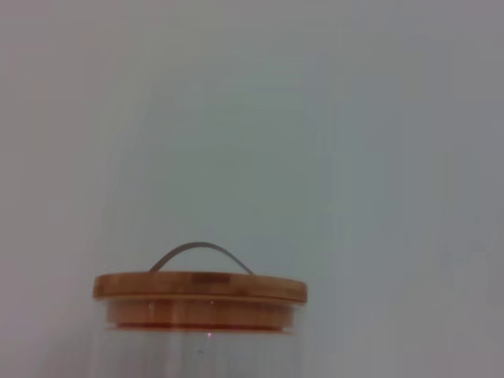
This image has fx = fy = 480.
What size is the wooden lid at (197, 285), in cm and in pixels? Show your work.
Actual size: about 13.8 cm
Endpoints: (94, 284), (306, 288)
Size in pixels = sqrt((306 - 94)^2 + (288 - 284)^2) = 212 px
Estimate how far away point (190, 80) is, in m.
0.518
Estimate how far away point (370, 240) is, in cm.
56.1
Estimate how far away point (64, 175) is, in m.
0.452
